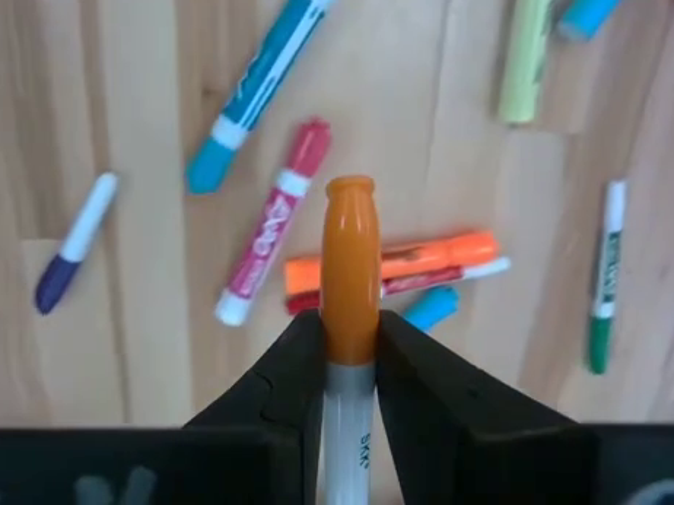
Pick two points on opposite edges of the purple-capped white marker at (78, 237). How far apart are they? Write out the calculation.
Actual span: about 8.6 cm
Endpoints: (38, 310), (114, 175)
Span in pixels = sqrt((114 - 38)^2 + (310 - 175)^2) = 155 px
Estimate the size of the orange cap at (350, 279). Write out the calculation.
Actual span: about 3.7 cm
Endpoints: (350, 177), (350, 365)
Span in pixels = 365 - 177 = 188 px
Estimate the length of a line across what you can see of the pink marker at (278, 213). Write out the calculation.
Actual span: about 12.2 cm
Endpoints: (226, 324), (322, 121)
Span in pixels = sqrt((322 - 226)^2 + (324 - 121)^2) = 225 px
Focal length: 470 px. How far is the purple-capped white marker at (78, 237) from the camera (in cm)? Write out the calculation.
Depth = focal length * actual span / span in pixels = 470 * 8.6 / 155 = 26.1 cm
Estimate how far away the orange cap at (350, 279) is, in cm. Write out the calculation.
Depth = focal length * actual span / span in pixels = 470 * 3.7 / 188 = 9.2 cm
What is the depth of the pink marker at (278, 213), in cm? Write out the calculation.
Depth = focal length * actual span / span in pixels = 470 * 12.2 / 225 = 25.5 cm
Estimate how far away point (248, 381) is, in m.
0.07
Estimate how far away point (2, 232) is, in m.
0.25
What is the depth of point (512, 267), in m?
0.29
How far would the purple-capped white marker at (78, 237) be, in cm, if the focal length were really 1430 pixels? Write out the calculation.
Depth = focal length * actual span / span in pixels = 1430 * 8.6 / 155 = 79.3 cm
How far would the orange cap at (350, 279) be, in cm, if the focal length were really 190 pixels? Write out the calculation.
Depth = focal length * actual span / span in pixels = 190 * 3.7 / 188 = 3.7 cm
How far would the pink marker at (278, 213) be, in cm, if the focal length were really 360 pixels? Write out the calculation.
Depth = focal length * actual span / span in pixels = 360 * 12.2 / 225 = 19.5 cm
